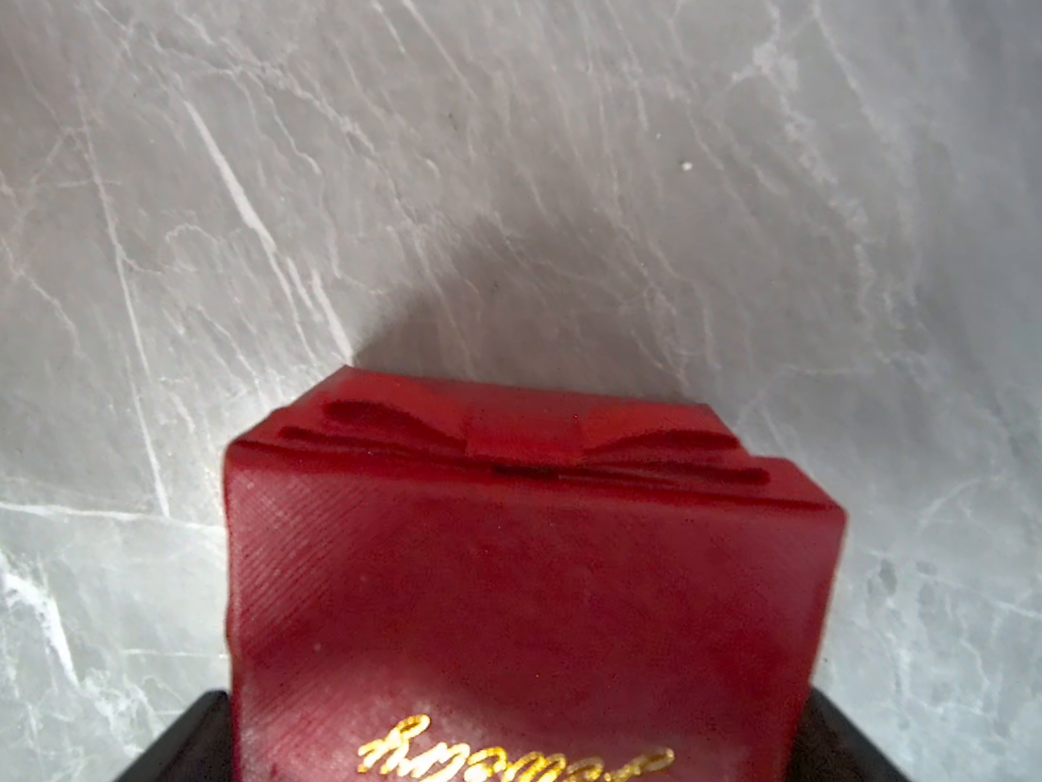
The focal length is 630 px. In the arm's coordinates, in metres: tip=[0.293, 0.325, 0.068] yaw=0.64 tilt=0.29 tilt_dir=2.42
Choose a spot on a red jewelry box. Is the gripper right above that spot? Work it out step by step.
Red jewelry box: at (532, 581)
Going straight down, the gripper lands at: (513, 723)
Offset right in the image: about 0.002 m
Offset up in the image: about 0.025 m
Image right, in the arm's axes = (cos(yaw), sin(yaw)) = (cos(0.64), sin(0.64)) = (0.802, 0.597)
Image up, in the arm's axes = (-sin(yaw), cos(yaw)) = (-0.597, 0.802)
Move = offset right * image right + offset up * image up = 0.002 * (0.802, 0.597) + 0.025 * (-0.597, 0.802) = (-0.013, 0.021) m
Target = tip + move = (0.293, 0.325) + (-0.013, 0.021) = (0.280, 0.346) m
Distance to move = sqrt((-0.013)^2 + 0.021^2) = 0.025 m
Lined up (within 0.02 m)? 0.025 >= 0.02, so no
